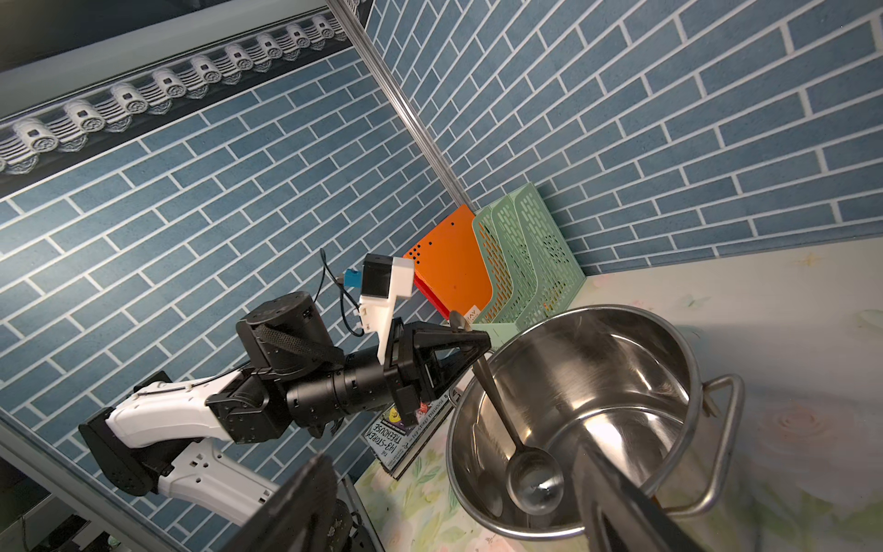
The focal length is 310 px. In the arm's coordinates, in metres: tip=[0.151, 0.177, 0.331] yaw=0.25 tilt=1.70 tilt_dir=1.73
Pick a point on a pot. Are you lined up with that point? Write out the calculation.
Pot: pixel (621, 362)
Spot straight below the gripper: below the picture
Offset right in the picture ≈ 0.108 m
Offset up in the picture ≈ 0.283 m
Picture right, in the arm's axes = (cos(yaw), sin(yaw)) = (cos(0.25), sin(0.25)) = (0.969, 0.247)
Picture up, in the arm's axes = (-sin(yaw), cos(yaw)) = (-0.247, 0.969)
Move = offset right × picture right + offset up × picture up = 0.108 × (0.969, 0.247) + 0.283 × (-0.247, 0.969) = (0.035, 0.301) m
Target = tip + move = (0.151, 0.177) + (0.035, 0.301) = (0.186, 0.478) m
Distance to move = √(0.035² + 0.301²) = 0.303 m
Lined up (within 0.02 m)? 0.303 ≥ 0.02, so no
